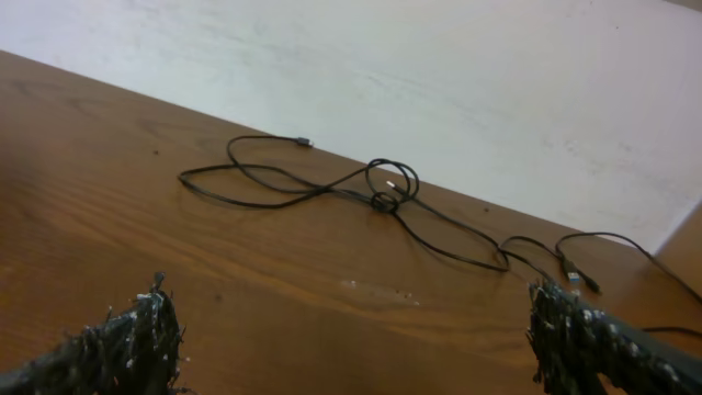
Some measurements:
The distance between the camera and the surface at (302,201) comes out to 47 centimeters.
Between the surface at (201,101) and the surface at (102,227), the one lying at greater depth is the surface at (201,101).
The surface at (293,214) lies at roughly 44 centimeters from the camera.
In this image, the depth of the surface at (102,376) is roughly 7 centimeters.
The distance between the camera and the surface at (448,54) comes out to 54 centimeters.
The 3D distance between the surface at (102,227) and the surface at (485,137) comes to 54 centimeters.
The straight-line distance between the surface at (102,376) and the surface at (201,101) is 61 centimeters.
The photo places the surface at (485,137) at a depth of 59 centimeters.
